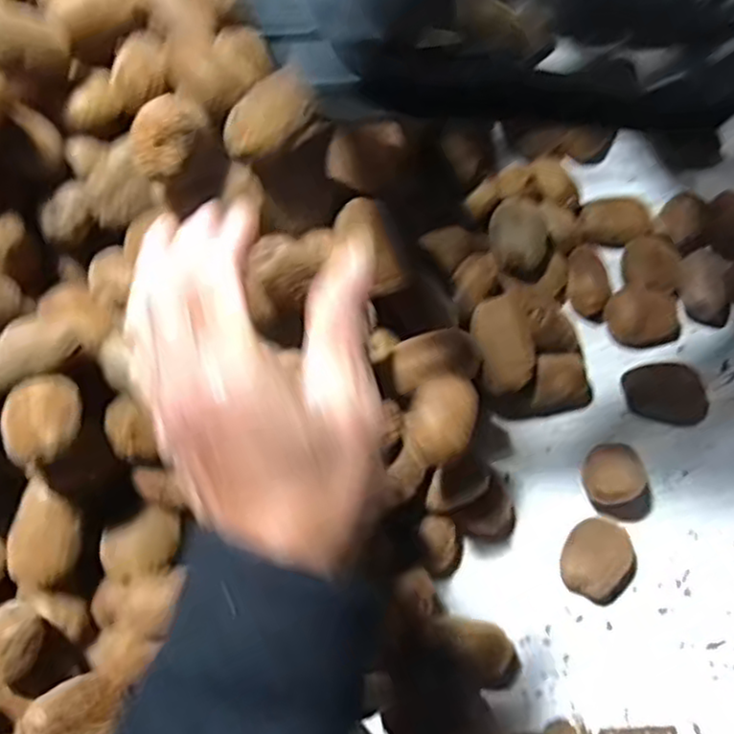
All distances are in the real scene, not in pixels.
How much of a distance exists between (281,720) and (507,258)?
0.460m

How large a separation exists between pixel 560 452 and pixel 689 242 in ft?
0.808

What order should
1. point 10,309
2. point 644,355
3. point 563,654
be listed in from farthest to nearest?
point 644,355 → point 563,654 → point 10,309

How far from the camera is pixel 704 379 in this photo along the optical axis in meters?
0.648

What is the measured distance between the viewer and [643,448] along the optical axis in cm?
61.8

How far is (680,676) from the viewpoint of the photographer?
54.6 centimetres

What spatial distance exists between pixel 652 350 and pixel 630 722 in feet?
1.039

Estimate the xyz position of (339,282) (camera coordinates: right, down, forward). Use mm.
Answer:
(-11, -33, 272)

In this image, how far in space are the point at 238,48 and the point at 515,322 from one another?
295mm

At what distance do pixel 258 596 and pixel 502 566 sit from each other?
36.8 centimetres

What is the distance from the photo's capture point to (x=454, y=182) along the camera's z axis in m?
0.605

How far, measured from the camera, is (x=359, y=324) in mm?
273

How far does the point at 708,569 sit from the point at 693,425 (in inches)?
4.94

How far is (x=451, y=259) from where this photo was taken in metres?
0.605

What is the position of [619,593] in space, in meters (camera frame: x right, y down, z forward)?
(0.204, 0.183, 0.570)

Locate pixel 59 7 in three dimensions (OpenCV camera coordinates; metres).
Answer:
(-0.193, -0.226, 0.444)

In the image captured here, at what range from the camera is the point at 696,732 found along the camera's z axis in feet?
1.745

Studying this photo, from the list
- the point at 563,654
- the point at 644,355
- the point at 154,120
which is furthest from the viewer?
the point at 644,355

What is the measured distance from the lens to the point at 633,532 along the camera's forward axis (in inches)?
23.29

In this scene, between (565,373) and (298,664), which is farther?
(565,373)

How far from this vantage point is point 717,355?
657 millimetres

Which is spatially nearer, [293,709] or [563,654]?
[293,709]
